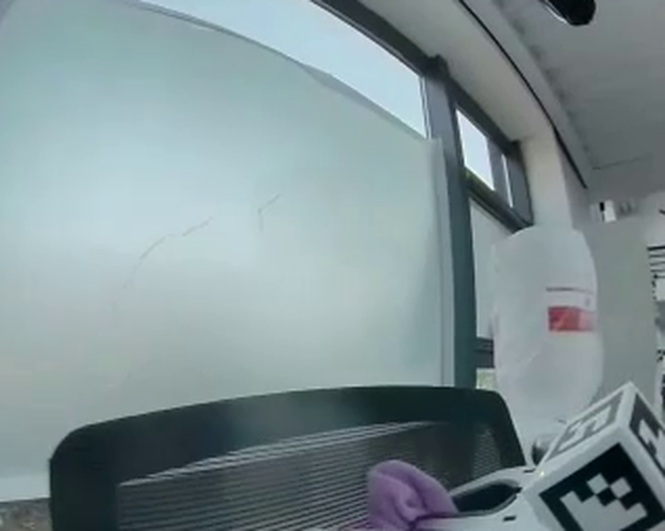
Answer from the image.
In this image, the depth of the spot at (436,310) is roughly 1.263 m.
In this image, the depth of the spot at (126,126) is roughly 0.715 m.
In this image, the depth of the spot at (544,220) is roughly 1.945 m.
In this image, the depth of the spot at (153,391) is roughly 0.588 m.
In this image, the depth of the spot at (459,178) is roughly 1.442 m.
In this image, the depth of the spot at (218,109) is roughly 0.881 m.
